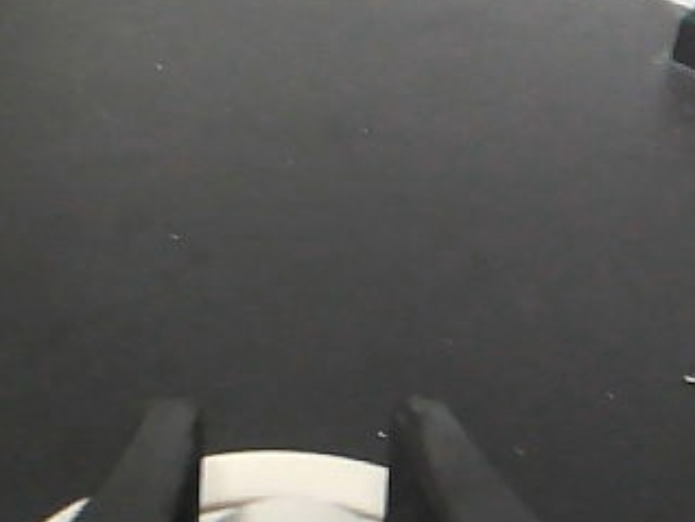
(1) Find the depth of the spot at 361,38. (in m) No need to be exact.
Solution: ~0.57 m.
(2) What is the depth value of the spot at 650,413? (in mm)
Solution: ~309 mm.
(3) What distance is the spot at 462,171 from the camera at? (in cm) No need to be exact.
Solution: ~44 cm.
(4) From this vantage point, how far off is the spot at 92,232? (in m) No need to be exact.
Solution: ~0.37 m.
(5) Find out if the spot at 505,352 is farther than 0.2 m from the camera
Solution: Yes.
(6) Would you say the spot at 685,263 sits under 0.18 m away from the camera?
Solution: No.
